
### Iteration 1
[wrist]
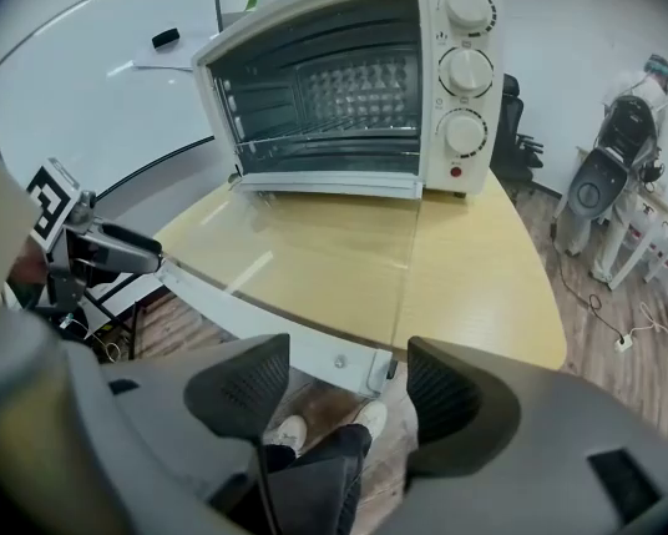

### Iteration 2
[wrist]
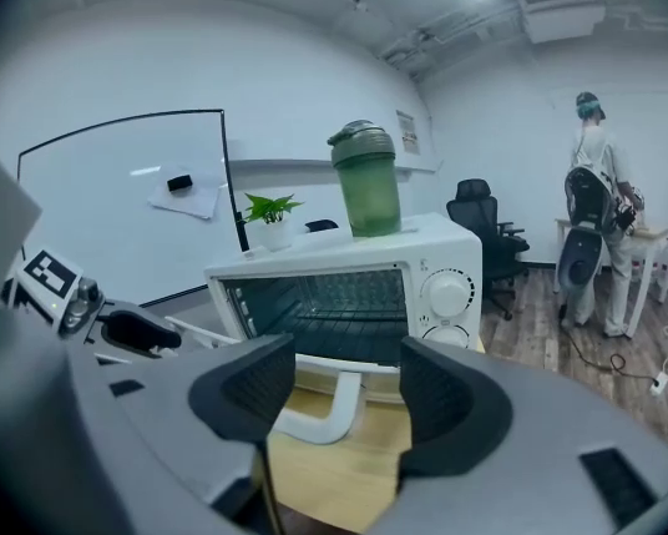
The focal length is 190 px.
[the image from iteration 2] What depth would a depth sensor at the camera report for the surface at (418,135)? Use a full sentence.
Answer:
The camera is separated from the surface at (418,135) by 2.11 m.

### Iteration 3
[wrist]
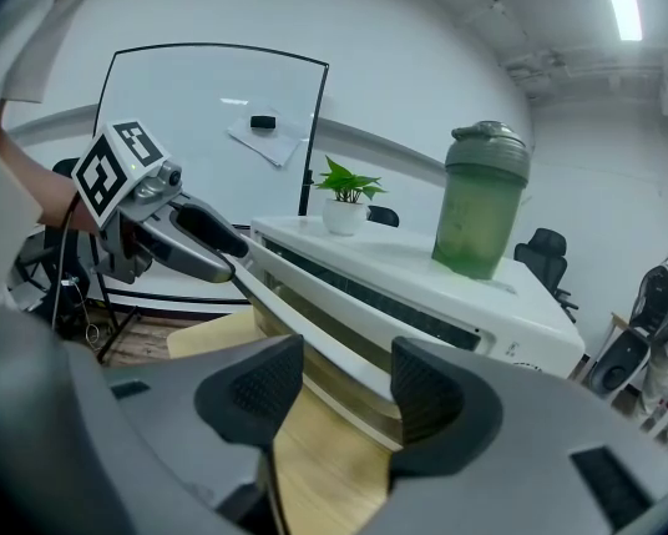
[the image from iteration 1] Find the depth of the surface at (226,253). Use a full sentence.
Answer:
The camera's distance to the surface at (226,253) comes out to 0.23 m.
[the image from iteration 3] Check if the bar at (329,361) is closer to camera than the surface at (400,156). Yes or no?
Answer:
yes
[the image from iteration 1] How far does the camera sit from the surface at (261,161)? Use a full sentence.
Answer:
The depth of the surface at (261,161) is 0.29 m.
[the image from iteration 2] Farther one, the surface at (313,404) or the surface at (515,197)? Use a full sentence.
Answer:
Out of the surface at (313,404) and the surface at (515,197), the one further from the camera is the surface at (515,197).
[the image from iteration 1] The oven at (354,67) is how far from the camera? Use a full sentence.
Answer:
In camera coordinates, the oven at (354,67) has a depth of 0.27 m.
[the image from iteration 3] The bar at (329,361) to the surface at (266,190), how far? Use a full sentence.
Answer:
In the real scene, the bar at (329,361) and the surface at (266,190) are separated by 0.91 m, point to point.
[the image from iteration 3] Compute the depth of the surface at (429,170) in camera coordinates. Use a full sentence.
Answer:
From the lens, the surface at (429,170) is about 1.39 m away.
